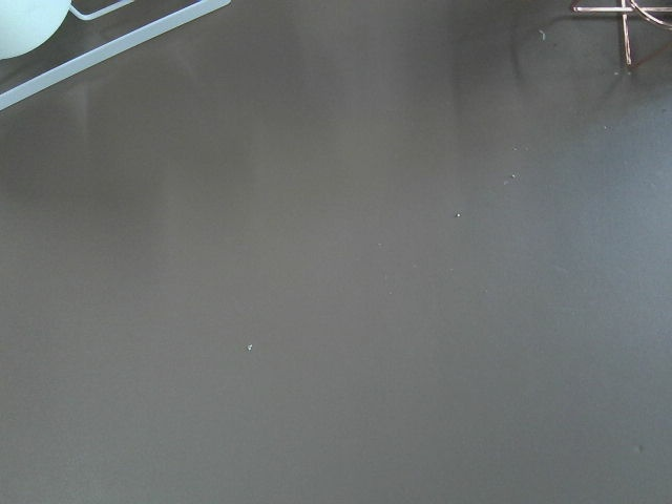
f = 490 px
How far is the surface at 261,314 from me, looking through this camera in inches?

About 13.3 in

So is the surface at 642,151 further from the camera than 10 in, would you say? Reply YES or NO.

YES

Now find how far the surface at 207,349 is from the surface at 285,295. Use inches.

About 2.5 in

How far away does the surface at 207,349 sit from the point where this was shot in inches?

About 13.2 in

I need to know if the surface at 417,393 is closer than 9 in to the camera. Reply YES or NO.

NO

